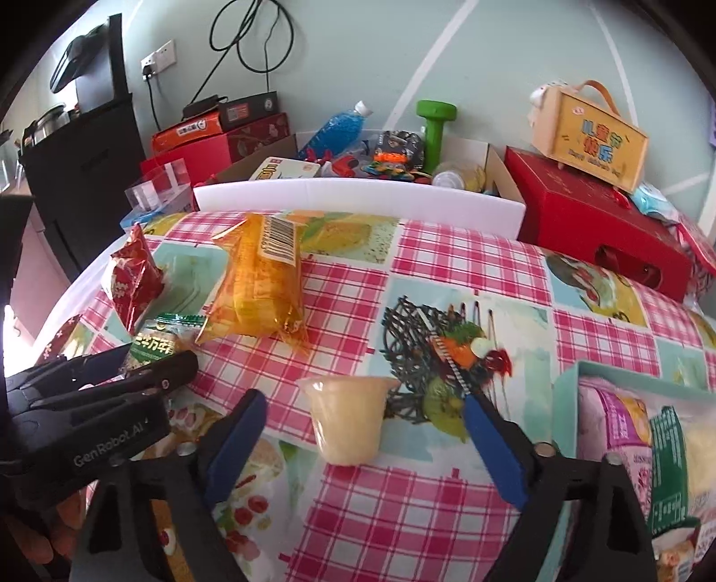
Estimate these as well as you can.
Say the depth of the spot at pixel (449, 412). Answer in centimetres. About 13.5 cm from the camera.
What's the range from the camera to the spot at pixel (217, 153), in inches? Estimated at 14.3 in.
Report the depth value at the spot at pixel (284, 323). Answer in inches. Its depth is about 5.8 in.
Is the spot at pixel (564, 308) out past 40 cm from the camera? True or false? False
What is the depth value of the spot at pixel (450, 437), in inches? The camera is 4.9 in from the spot at pixel (450, 437).
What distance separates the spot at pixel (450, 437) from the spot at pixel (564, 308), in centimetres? About 13.4 cm, straight-line.
